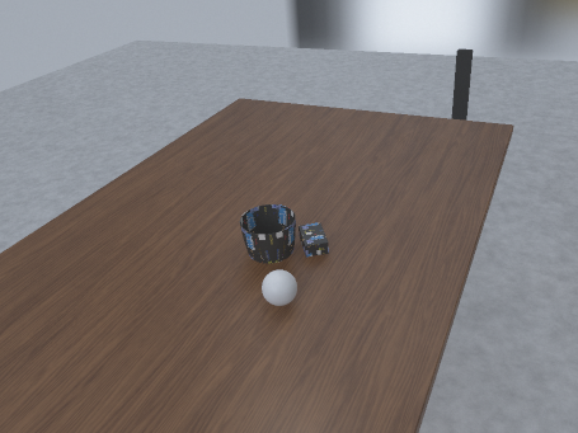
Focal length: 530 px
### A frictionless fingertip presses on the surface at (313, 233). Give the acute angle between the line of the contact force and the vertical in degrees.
0 degrees

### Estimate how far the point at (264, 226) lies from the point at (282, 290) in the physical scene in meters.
0.26 meters

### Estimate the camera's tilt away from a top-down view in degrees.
58 degrees

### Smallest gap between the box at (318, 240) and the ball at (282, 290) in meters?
0.11 meters

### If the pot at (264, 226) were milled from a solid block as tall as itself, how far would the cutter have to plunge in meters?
0.08 meters

